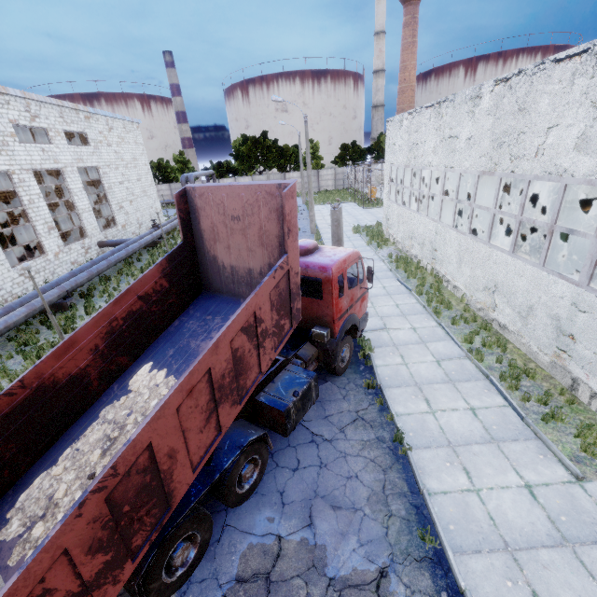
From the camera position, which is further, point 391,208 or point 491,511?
point 391,208

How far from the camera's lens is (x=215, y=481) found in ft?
16.6

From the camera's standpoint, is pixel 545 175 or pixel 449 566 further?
pixel 545 175

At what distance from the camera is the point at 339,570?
4.98 meters

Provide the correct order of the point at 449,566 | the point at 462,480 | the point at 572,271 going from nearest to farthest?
the point at 449,566
the point at 462,480
the point at 572,271

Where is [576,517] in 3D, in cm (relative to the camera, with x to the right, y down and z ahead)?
(499, 394, 537)

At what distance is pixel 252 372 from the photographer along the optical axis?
520 centimetres

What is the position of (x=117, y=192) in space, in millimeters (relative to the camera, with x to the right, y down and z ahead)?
(-17133, -9998, 28188)

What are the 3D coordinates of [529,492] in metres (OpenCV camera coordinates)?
(4.48, 3.78, 5.80)

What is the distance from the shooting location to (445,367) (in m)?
9.20

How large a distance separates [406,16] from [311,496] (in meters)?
96.8

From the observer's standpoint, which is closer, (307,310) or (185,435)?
(185,435)

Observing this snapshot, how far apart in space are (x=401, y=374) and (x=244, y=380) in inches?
228

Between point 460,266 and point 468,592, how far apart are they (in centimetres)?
1110

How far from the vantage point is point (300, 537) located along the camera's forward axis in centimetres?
545

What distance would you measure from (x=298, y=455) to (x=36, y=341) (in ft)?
38.3

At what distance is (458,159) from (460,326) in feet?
22.5

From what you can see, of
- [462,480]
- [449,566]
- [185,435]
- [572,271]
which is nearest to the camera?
[185,435]

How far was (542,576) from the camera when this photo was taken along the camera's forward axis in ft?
15.4

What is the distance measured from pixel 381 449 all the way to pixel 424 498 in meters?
1.30

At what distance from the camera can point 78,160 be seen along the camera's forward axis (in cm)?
2345

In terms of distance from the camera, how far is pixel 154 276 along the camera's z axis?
656cm

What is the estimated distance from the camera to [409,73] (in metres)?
72.8
